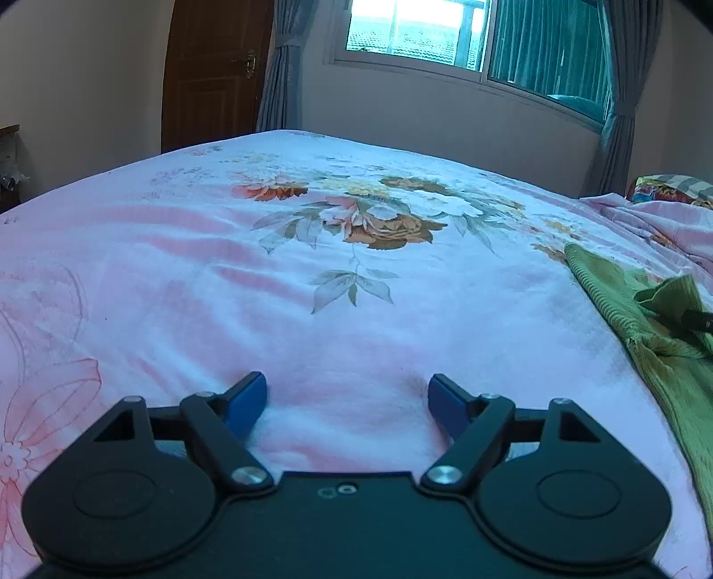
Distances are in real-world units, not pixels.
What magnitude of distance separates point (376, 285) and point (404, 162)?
0.628 m

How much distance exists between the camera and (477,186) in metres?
0.620

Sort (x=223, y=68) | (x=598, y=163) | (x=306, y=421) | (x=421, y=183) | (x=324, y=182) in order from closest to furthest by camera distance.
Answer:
(x=306, y=421) → (x=324, y=182) → (x=421, y=183) → (x=598, y=163) → (x=223, y=68)

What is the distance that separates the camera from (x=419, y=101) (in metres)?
1.475

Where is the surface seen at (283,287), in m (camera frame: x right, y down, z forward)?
(-0.039, -0.008, 0.197)

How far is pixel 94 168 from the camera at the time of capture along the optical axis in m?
1.508

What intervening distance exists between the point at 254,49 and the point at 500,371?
2087 millimetres

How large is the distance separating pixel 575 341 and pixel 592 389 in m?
0.047

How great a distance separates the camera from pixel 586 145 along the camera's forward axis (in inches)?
51.47

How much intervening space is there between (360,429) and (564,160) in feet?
6.243

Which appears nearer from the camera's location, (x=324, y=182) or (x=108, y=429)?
(x=108, y=429)

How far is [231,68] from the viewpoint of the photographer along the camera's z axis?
1.546 metres

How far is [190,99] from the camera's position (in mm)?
1698

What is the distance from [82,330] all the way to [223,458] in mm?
141

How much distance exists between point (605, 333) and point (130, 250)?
37.5 centimetres

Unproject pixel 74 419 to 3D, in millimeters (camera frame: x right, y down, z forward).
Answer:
(-113, 49, 95)

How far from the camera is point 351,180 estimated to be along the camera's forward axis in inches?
18.28

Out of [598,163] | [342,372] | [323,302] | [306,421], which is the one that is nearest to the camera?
[306,421]

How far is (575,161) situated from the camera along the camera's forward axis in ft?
4.493

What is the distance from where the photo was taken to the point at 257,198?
343 mm

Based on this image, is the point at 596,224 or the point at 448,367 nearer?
the point at 448,367

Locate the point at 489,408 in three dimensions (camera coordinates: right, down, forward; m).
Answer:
(0.042, 0.032, 0.089)
